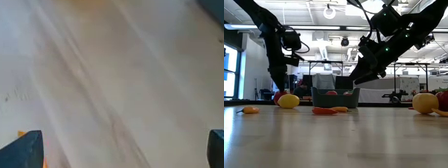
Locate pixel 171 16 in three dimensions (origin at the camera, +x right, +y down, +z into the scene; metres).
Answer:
(0.050, -0.057, 0.268)

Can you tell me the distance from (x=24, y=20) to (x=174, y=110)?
0.147m

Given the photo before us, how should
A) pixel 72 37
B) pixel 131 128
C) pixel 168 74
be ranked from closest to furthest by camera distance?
1. pixel 131 128
2. pixel 168 74
3. pixel 72 37

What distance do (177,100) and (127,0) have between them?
107 millimetres

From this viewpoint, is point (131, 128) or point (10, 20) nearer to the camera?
point (131, 128)

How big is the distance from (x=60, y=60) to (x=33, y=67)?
0.068 ft

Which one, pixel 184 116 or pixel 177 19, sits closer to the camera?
pixel 184 116

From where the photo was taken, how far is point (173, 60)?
0.792 feet

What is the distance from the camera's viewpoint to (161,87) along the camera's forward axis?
228 mm

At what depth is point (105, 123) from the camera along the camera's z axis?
21.3 cm

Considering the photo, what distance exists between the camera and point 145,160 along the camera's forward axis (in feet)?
0.649

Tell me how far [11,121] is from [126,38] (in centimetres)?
10.9

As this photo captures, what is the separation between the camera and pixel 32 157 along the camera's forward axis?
3.47 inches

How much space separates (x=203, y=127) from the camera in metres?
0.210

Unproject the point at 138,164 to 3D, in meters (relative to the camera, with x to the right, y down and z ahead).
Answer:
(0.016, 0.050, 0.197)

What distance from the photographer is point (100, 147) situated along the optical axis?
203mm

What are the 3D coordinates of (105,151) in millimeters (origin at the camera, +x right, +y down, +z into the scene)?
(-4, 43, 202)

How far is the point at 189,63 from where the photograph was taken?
0.240 meters

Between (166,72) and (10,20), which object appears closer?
(166,72)

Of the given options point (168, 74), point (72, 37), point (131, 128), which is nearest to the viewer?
point (131, 128)

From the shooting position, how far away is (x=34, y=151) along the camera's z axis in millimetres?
90

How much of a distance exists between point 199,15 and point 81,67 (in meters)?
0.109

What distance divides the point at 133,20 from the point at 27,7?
3.70 inches
